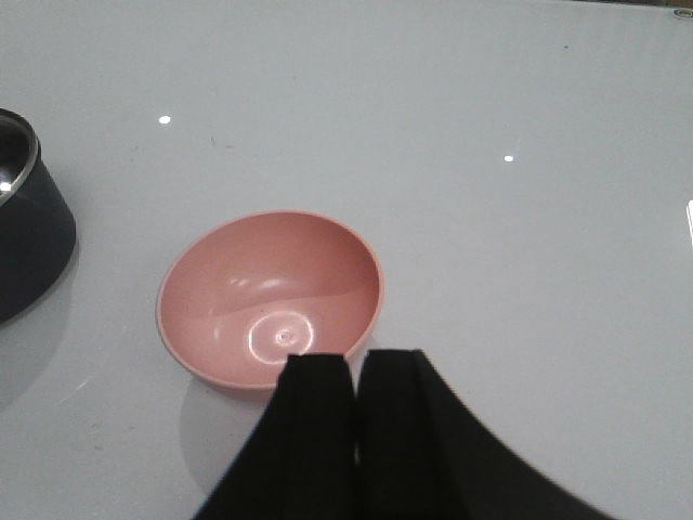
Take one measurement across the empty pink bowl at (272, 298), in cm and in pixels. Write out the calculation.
True size ≈ 13.0 cm
Edge pixels: (164, 342), (372, 254)
Apparent size = √((372 − 164)² + (342 − 254)²) = 226 px
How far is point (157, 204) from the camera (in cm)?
46.6
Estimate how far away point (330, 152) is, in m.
0.509
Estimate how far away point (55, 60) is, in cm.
66.2
